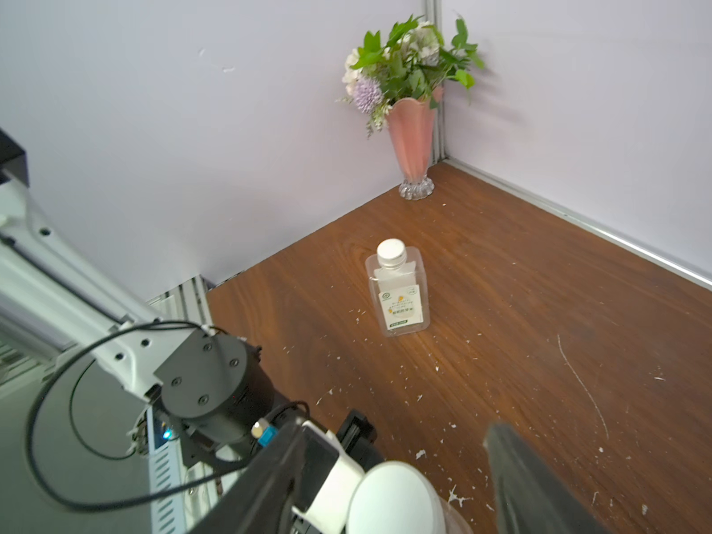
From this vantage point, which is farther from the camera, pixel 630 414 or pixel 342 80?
pixel 342 80

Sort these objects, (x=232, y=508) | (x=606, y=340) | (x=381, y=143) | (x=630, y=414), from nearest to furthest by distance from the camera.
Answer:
1. (x=232, y=508)
2. (x=630, y=414)
3. (x=606, y=340)
4. (x=381, y=143)

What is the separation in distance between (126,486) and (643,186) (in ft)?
2.966

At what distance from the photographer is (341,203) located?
0.790 m

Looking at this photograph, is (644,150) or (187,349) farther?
(644,150)

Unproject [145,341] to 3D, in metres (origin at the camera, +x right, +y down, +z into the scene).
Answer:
(-0.176, 0.059, 0.271)

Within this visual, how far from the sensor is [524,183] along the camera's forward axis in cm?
65.9

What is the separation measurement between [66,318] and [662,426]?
0.624 meters

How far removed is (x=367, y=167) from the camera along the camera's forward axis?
0.776m

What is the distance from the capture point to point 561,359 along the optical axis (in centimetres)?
41.6

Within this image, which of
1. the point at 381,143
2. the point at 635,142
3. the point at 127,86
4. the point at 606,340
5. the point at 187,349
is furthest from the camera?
the point at 381,143

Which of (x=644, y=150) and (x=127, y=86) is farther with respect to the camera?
(x=127, y=86)

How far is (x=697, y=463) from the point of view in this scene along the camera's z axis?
304 mm

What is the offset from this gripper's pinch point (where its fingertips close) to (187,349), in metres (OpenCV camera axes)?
(-0.151, 0.014, 0.173)

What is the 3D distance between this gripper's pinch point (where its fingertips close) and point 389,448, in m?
0.348

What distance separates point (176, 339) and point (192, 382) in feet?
0.163

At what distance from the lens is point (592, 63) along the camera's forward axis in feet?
1.486

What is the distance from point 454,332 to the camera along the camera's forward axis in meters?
0.486

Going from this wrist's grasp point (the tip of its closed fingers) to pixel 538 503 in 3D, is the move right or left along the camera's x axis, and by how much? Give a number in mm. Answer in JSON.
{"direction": "right", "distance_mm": 31}

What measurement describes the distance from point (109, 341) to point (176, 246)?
448 millimetres

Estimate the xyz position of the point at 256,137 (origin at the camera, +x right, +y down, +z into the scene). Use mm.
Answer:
(-196, -245, 626)

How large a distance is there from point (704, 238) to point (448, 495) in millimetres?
539

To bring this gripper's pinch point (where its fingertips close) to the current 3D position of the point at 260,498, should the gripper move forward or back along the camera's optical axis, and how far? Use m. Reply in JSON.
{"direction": "back", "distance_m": 0.025}

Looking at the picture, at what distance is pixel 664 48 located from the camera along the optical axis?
14.79 inches

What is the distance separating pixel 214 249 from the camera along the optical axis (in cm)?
69.9

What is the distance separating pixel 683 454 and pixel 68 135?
93.4 centimetres

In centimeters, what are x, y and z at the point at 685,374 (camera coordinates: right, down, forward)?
(44.8, 13.6, 36.5)
